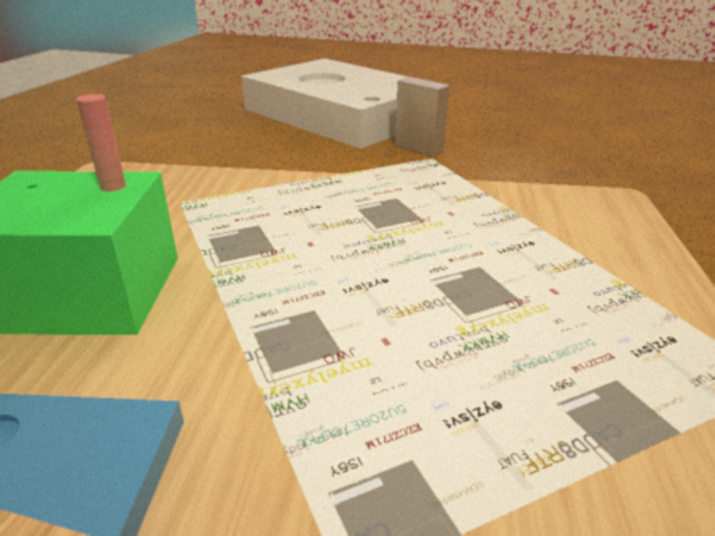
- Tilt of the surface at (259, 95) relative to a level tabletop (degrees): 90
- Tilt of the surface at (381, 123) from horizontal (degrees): 90
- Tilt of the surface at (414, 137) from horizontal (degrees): 90
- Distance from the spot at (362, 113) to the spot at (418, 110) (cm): 5
